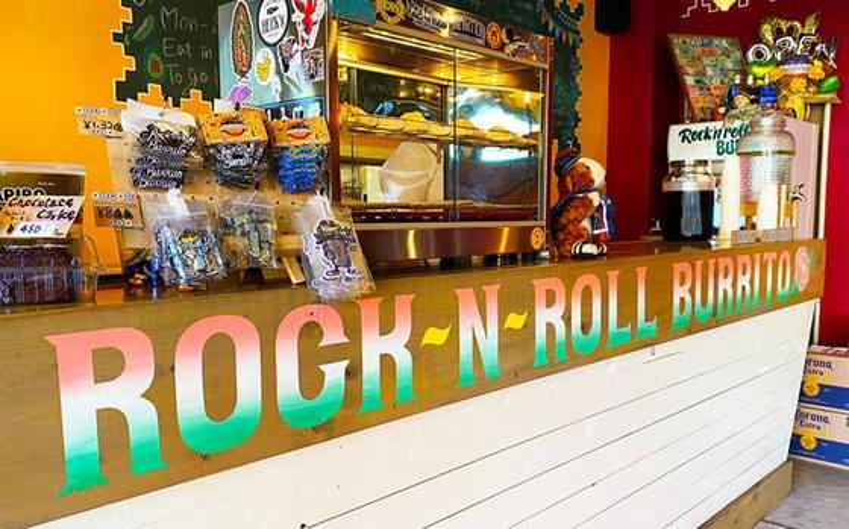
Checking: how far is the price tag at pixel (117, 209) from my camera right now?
1.75 meters.
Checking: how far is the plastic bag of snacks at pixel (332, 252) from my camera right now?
1.79 meters.
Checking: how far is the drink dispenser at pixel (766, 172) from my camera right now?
3.28 meters.
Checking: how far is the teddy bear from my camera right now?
2.52 meters.
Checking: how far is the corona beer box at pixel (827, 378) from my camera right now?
3.79 meters.
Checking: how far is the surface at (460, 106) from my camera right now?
2.44 meters.
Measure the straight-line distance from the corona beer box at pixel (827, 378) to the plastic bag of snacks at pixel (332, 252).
2.73 meters.
